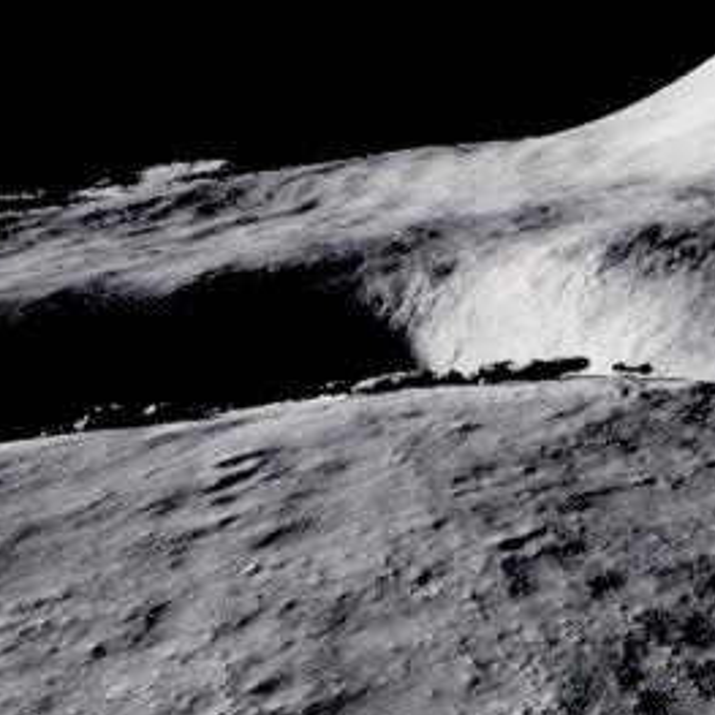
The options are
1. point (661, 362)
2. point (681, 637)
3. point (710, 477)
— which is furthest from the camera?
point (661, 362)

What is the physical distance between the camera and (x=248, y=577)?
34.4 feet

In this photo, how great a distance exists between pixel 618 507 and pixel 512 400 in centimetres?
610

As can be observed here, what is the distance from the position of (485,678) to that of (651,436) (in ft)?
26.6

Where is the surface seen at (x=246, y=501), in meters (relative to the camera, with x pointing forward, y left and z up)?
(13.14, 1.76, -2.23)

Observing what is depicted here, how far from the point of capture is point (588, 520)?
38.3 feet

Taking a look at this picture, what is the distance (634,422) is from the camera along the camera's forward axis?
16124 millimetres

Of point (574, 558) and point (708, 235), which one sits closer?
point (574, 558)

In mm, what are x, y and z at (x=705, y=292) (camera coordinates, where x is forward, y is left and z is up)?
(73786, -26930, 5013)

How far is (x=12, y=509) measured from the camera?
542 inches

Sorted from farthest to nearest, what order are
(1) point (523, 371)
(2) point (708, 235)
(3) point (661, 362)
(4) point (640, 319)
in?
(2) point (708, 235) → (4) point (640, 319) → (3) point (661, 362) → (1) point (523, 371)

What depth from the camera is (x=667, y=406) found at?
17.1 m

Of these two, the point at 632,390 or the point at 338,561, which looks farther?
the point at 632,390

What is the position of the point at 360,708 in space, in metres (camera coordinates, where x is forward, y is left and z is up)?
(7.78, 0.02, -3.13)

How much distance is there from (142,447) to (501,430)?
6826 millimetres

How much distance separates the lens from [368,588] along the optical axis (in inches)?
394

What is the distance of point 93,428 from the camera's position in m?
21.2

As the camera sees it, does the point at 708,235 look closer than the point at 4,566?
No

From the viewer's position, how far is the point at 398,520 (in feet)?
39.0

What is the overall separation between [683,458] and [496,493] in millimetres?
3259

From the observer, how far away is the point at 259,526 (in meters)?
12.1

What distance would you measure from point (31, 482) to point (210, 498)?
4.03 meters

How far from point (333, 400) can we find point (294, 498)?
7511mm
